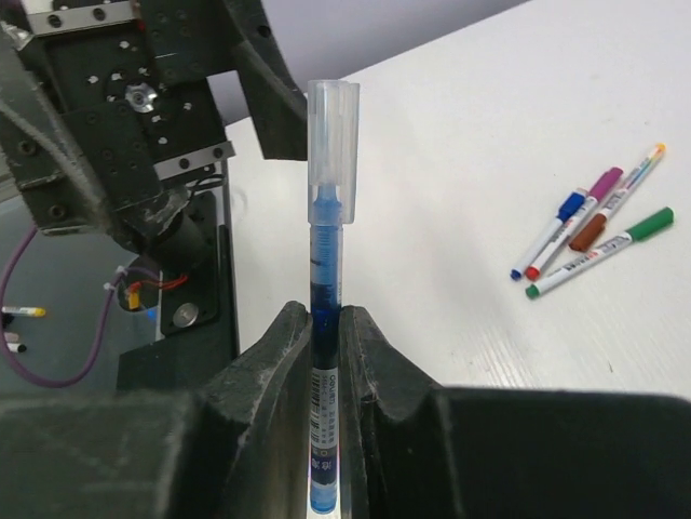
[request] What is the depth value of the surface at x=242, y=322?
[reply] approx. 482 millimetres
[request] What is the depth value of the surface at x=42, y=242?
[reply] approx. 667 millimetres
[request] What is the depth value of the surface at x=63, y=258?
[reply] approx. 633 millimetres
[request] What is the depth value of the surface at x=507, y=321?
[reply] approx. 397 millimetres
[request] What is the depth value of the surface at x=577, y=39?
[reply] approx. 569 millimetres
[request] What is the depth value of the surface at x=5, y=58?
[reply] approx. 179 millimetres
